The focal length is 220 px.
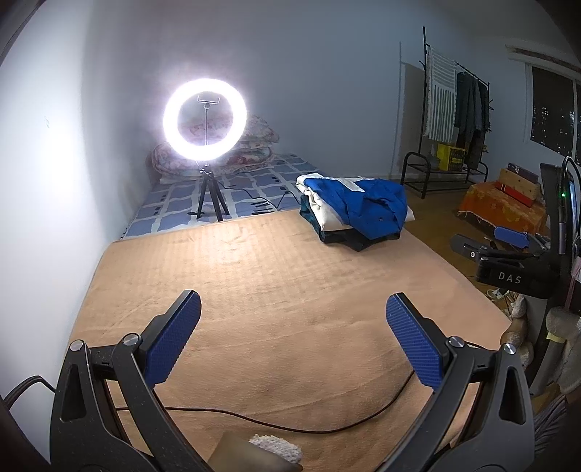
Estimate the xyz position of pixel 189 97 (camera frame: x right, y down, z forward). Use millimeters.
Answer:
(-311, -413, 557)

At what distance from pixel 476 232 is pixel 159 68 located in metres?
2.664

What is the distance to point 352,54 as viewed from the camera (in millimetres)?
1505

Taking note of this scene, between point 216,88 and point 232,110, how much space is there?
0.095 metres

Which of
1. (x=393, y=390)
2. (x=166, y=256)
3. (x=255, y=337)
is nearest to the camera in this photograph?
(x=393, y=390)

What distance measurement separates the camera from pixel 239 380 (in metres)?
0.299

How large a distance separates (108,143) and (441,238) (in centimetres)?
187.6

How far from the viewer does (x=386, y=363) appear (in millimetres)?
320

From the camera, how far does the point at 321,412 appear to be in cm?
25.4

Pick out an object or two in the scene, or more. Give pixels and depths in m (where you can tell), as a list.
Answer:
- dark cable (290, 428)
- blue-and-white jacket (367, 207): 0.619 m
- ring light (205, 120)

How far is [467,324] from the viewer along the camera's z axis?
14.24 inches

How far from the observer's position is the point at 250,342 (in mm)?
364

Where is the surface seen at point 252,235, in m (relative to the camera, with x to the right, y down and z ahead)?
(-0.115, 0.011, 0.673)

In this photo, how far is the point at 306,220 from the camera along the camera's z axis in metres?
0.754

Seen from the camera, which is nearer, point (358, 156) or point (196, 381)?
point (196, 381)

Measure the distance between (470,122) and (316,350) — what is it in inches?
102.61

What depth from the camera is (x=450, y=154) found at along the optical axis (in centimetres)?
189.5

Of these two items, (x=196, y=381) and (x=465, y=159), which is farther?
(x=465, y=159)
